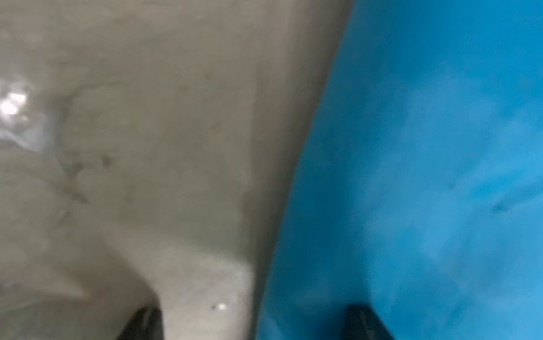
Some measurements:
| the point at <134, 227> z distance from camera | 90 mm. |
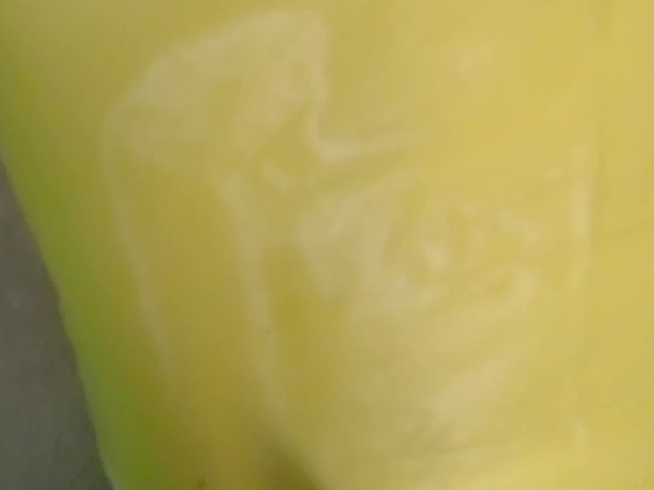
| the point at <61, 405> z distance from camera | 80 mm. |
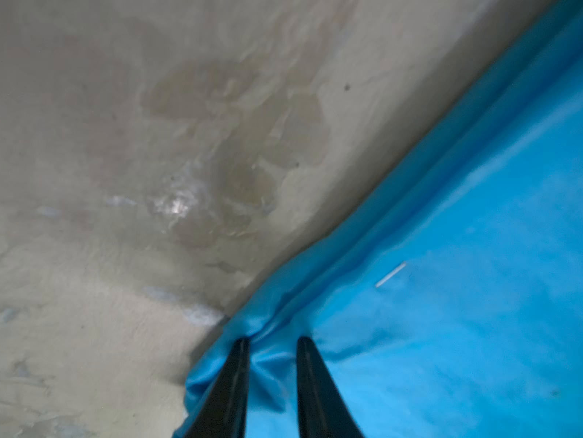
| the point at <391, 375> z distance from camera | 107 mm. |
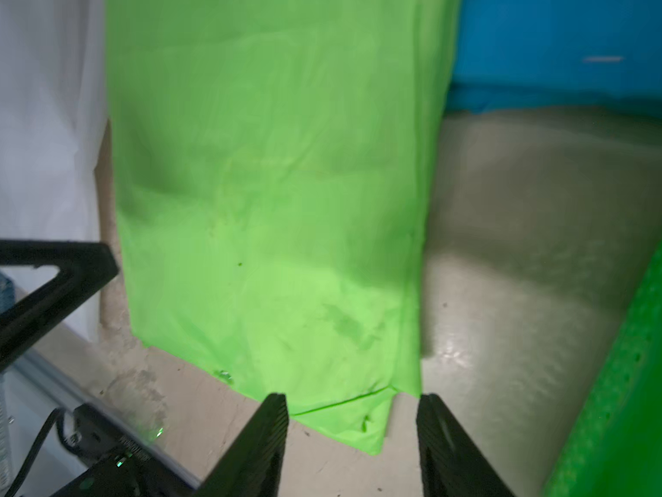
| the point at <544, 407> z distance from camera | 139 mm. |
